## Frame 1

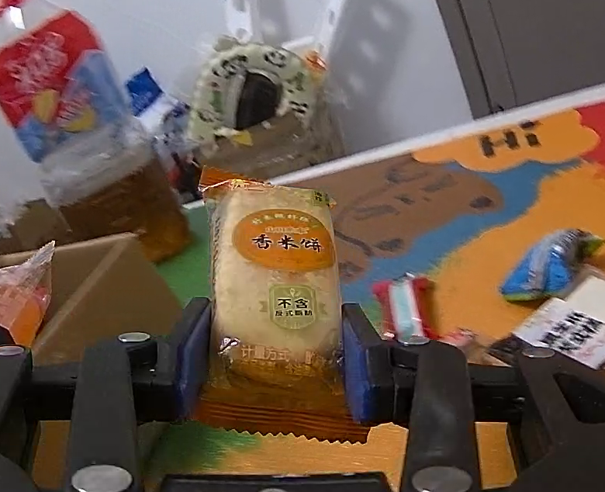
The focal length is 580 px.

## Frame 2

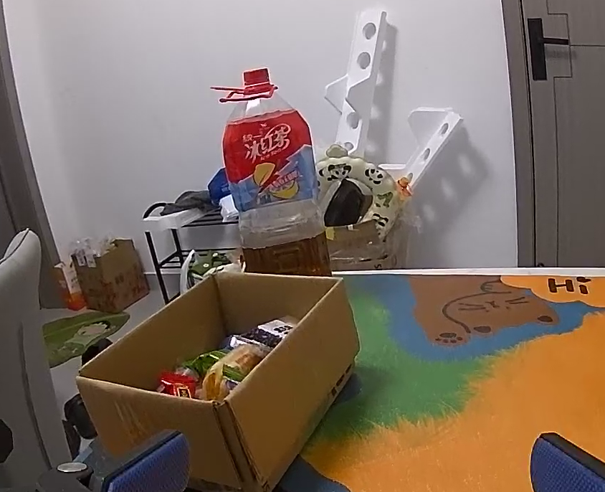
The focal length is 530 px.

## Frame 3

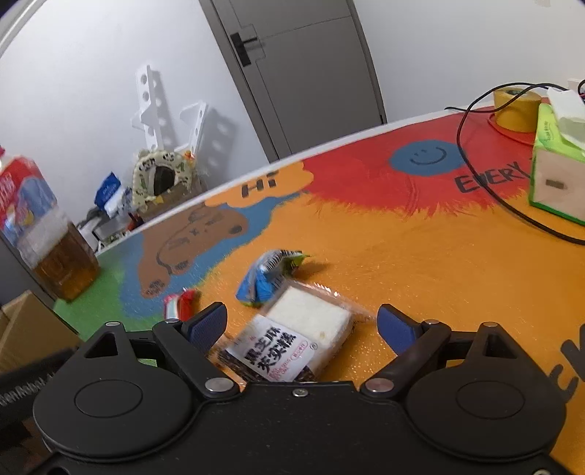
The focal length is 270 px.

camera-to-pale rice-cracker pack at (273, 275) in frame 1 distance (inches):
5.4
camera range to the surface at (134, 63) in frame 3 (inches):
46.6
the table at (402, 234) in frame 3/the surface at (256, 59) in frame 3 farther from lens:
surface at (256, 59) in frame 3
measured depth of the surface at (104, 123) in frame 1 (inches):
18.0
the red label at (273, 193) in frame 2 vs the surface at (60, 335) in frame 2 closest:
red label at (273, 193) in frame 2
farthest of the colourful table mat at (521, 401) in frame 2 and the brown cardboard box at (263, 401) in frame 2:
colourful table mat
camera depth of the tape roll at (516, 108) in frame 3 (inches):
9.5
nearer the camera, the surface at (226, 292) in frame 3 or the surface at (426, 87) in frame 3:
surface at (226, 292) in frame 3
